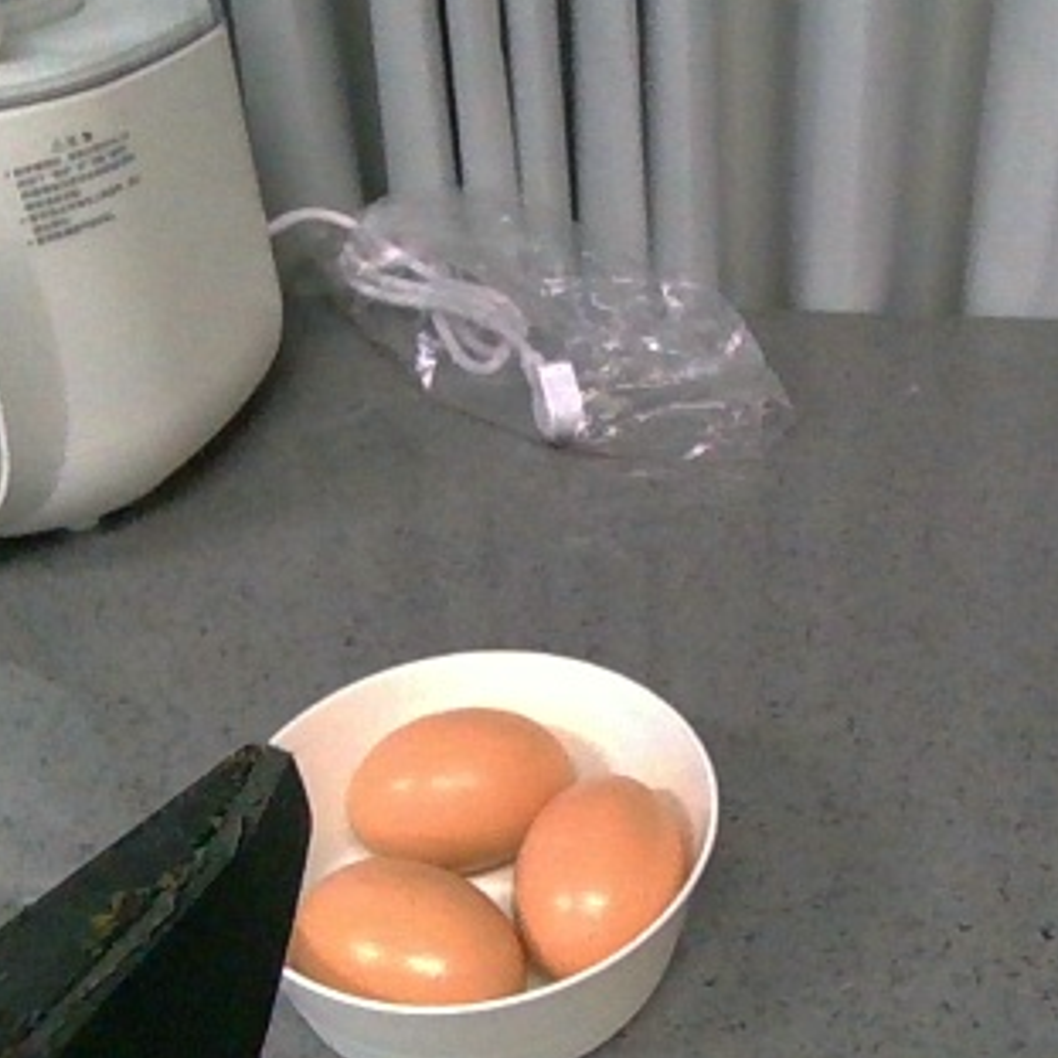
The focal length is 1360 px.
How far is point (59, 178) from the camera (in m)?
0.436
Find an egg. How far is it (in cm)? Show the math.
Pixel: (450, 790)
Edge pixels: (360, 765), (543, 803)
Size in the image = sqrt((543 - 360)^2 + (803 - 765)^2) = 187 px
Real size ≈ 4.9 cm
Depth = focal length * real size / size in the image = 1360 * 4.9 / 187 = 35.6 cm
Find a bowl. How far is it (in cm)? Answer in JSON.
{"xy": [617, 726], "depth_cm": 36.7}
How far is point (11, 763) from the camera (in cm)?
40.5
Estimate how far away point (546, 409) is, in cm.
57.1
